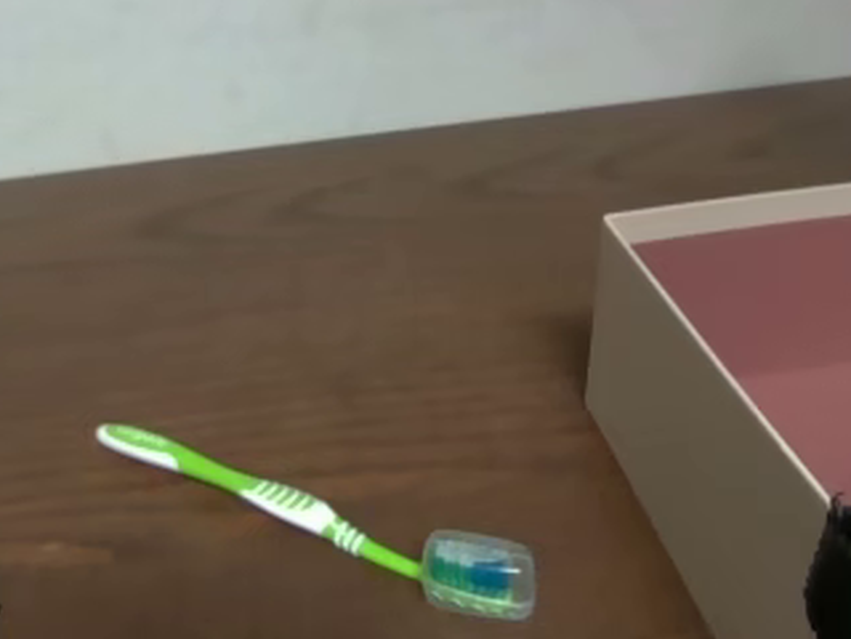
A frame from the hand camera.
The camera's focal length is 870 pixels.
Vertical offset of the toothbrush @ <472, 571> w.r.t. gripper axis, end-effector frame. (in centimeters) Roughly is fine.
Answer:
14 cm down in the tool frame.
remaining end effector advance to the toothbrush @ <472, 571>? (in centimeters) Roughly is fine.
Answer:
It's 13 cm.
